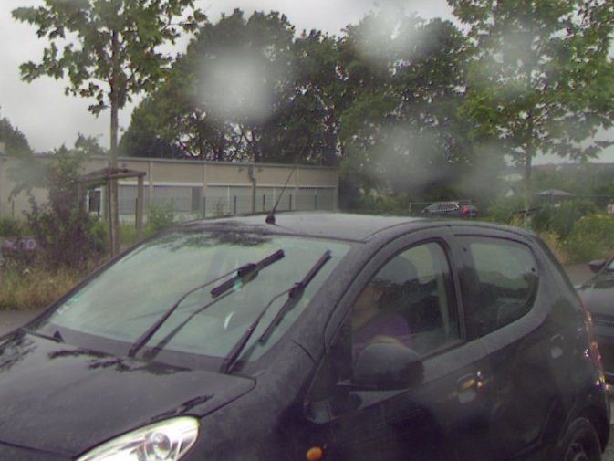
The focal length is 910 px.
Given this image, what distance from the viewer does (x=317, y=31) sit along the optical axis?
77.3m

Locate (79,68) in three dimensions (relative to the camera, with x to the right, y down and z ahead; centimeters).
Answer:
(-298, -208, 1168)

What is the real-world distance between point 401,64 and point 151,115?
2116 cm

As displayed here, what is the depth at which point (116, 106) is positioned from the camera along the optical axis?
12206 mm

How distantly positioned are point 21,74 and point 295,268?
7.76 meters

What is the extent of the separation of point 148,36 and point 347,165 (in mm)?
52543

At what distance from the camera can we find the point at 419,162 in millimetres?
64052

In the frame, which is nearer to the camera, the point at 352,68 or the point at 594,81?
the point at 594,81

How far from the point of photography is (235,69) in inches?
3146

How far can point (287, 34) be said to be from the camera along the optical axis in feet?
243

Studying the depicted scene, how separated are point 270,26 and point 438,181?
2082 cm

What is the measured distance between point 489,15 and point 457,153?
43.8 m

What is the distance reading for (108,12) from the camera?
1066 centimetres

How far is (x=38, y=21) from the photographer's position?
12.3 m

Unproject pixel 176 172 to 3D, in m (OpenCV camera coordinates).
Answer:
(-7.89, -3.40, 54.87)

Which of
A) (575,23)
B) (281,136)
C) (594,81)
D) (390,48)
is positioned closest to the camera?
(594,81)

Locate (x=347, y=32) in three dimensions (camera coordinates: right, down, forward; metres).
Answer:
(2.77, -14.29, 70.07)

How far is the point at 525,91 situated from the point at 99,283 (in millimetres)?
17974

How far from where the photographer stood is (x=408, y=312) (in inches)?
188

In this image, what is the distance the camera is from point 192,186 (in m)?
56.2

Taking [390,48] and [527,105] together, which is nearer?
[527,105]

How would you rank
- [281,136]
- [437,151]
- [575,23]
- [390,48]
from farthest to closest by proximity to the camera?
[281,136] > [390,48] > [437,151] > [575,23]

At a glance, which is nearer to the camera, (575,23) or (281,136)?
(575,23)
